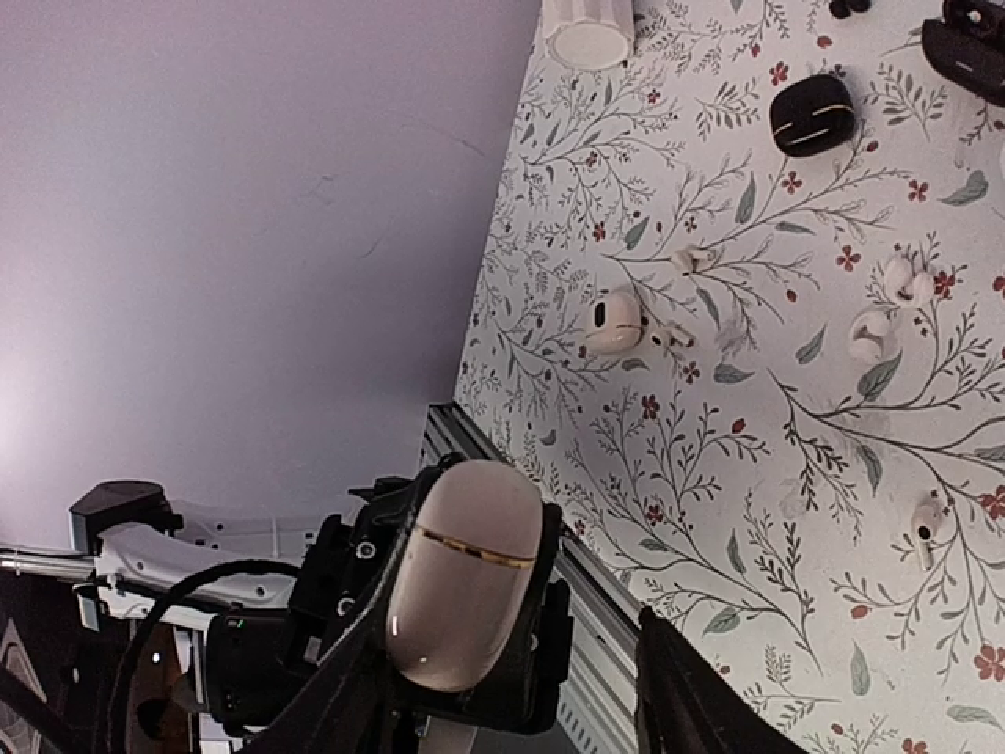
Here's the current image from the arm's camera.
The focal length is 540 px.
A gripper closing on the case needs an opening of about 2.2 cm.
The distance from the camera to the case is 8.6 cm.
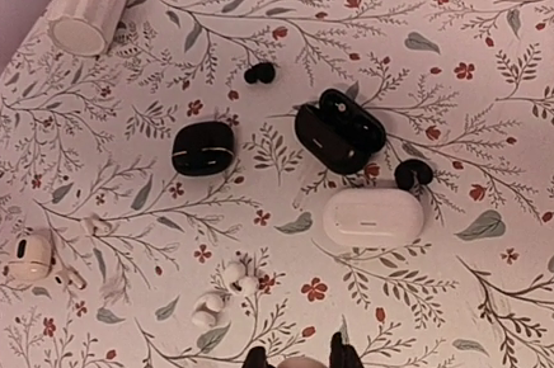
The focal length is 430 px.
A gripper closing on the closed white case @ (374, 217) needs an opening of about 3.8 cm.
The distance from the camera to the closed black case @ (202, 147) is 33.3 cm.
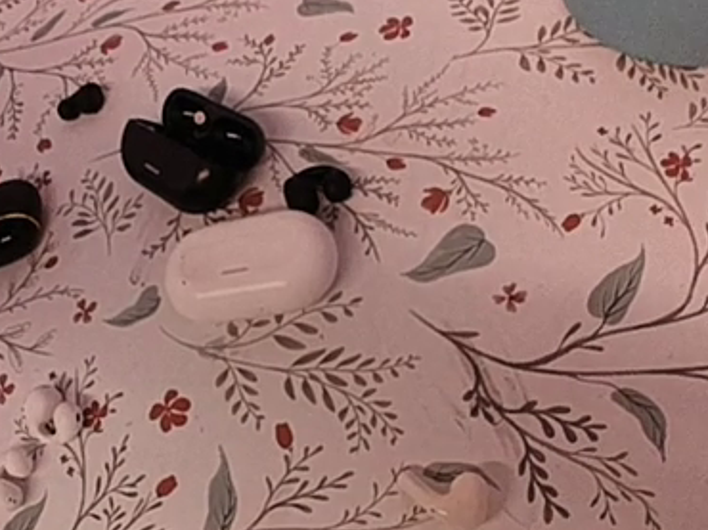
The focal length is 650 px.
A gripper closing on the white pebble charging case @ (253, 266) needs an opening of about 3.8 cm.
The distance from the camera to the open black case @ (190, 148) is 26.1 cm.
